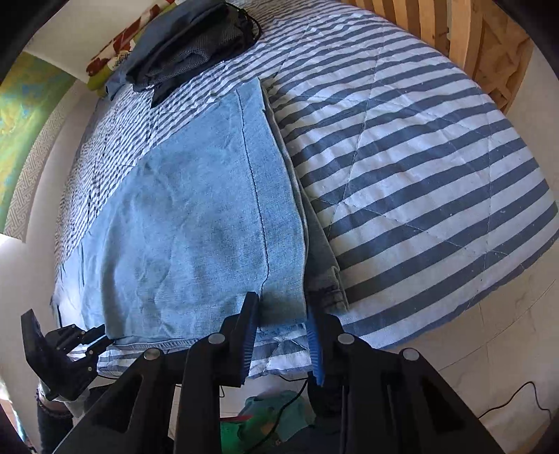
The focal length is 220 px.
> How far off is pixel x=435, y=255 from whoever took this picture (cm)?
Approximately 11 cm.
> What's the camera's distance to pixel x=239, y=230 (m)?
The depth is 0.14 m.
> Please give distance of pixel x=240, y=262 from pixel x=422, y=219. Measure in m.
Estimated: 0.12 m.
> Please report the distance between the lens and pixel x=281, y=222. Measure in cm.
13 cm from the camera.
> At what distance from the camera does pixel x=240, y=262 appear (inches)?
6 in or so.
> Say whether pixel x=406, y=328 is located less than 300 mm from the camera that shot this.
yes
